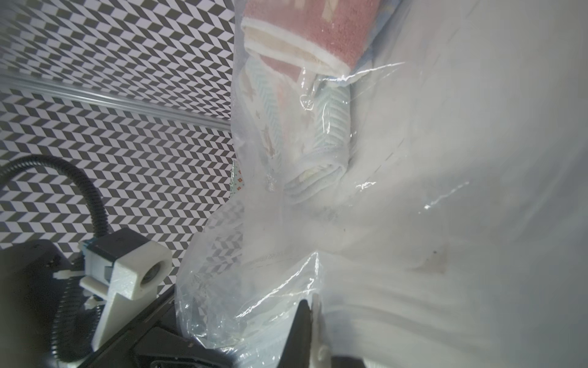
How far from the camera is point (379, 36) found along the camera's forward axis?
0.467ft

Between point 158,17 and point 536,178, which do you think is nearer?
point 536,178

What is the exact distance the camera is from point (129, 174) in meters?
0.678

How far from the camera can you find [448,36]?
0.099 m

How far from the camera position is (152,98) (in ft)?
2.201

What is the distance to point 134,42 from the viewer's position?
470 millimetres

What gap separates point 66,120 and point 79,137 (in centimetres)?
5.0

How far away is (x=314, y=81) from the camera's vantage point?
15.9 cm

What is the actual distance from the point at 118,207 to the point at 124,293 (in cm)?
67.3

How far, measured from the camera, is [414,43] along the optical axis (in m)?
0.116

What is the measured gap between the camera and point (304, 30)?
13.3cm

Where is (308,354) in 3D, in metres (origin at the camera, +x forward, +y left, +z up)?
(0.065, -0.004, -0.049)

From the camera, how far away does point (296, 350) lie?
6.4 cm

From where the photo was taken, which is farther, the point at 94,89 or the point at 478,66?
the point at 94,89

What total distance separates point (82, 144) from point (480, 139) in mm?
898

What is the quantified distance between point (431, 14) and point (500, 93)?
59mm

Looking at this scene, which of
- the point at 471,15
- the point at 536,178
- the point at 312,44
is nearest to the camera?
the point at 536,178

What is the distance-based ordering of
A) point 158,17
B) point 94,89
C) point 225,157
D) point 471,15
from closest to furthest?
point 471,15, point 158,17, point 94,89, point 225,157

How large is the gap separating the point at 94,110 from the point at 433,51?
882mm

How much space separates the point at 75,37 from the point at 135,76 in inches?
5.08

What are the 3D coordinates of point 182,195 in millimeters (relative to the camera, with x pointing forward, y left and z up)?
(765, 419, -34)

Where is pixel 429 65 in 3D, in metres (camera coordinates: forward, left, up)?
(0.107, -0.070, 0.058)

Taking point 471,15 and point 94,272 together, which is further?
point 94,272
